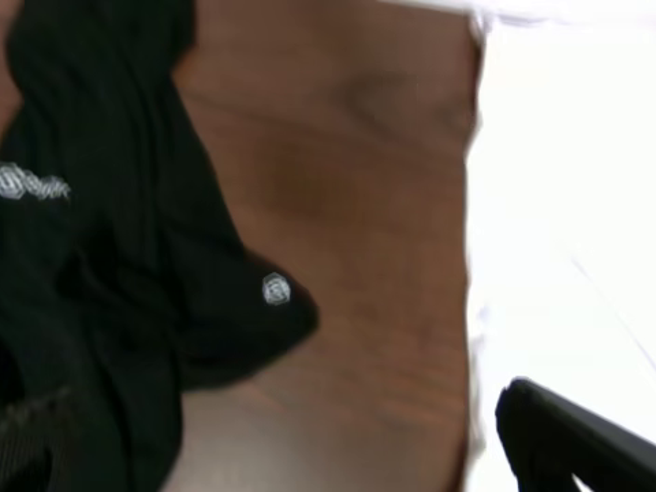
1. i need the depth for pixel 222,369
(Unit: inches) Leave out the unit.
12.2
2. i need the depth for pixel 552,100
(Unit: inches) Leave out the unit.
15.3
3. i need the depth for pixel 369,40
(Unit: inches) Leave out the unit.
15.2
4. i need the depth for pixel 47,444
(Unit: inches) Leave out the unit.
3.1
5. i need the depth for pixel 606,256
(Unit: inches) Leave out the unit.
14.4
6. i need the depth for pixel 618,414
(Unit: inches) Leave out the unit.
13.5
